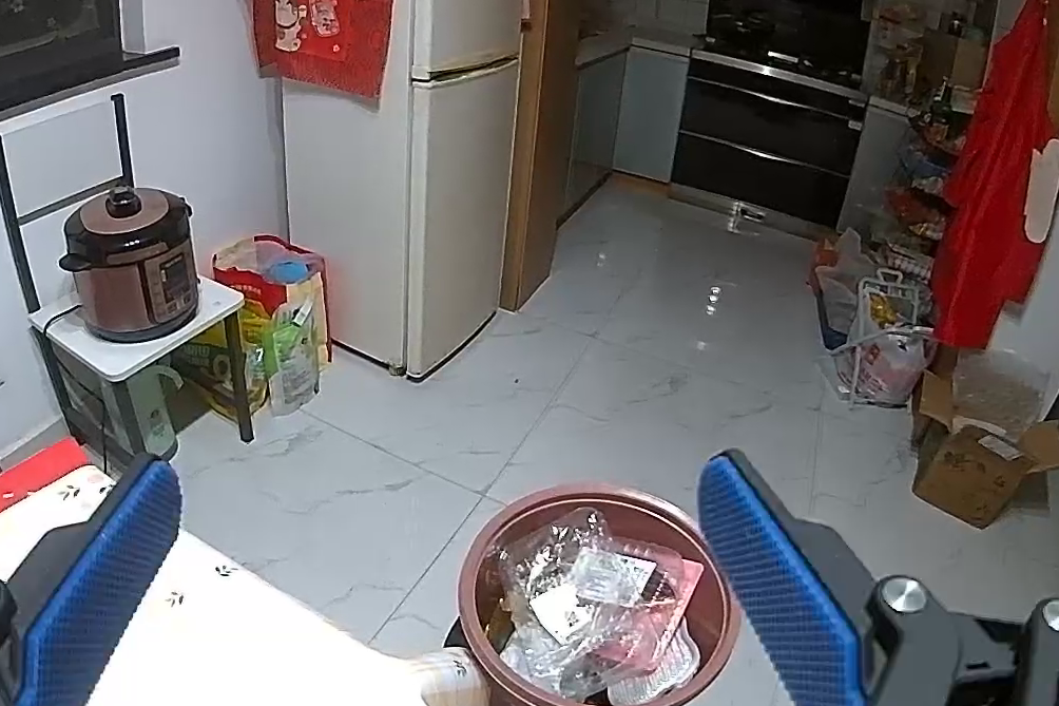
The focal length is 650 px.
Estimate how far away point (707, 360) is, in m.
1.988
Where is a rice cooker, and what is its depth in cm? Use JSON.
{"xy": [127, 258], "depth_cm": 112.1}
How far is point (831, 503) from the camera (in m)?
1.422
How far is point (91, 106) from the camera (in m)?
1.306
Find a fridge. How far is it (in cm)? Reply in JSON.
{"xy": [402, 182], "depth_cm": 156.2}
